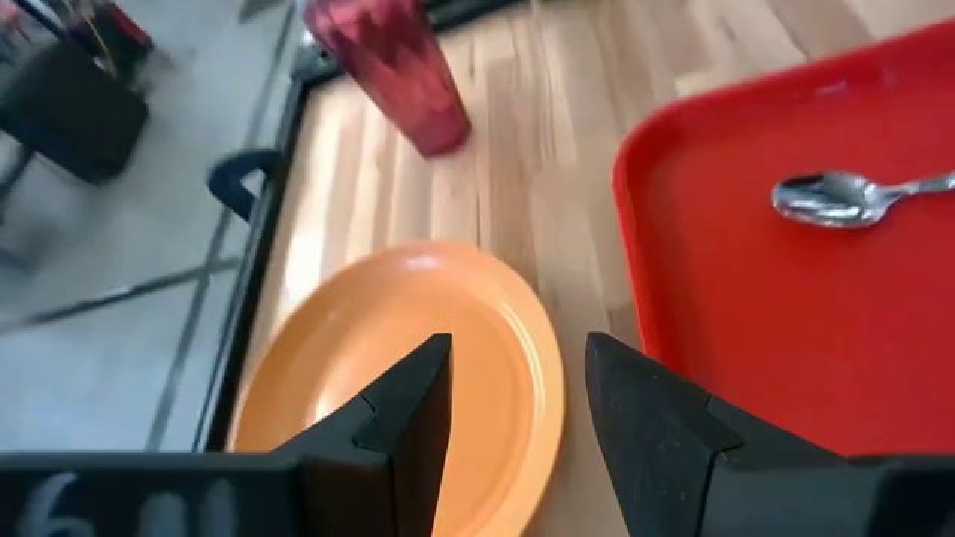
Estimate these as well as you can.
What's the along-axis gap between the gripper tips and the plate near (485, 358)? Measure in centimeters.
20.5 cm.

How do I reposition the tool tip sideways and up or down so it's aimed at the plate near (485, 358)? Measure in centimeters.
0.8 cm to the left, 11.9 cm down.

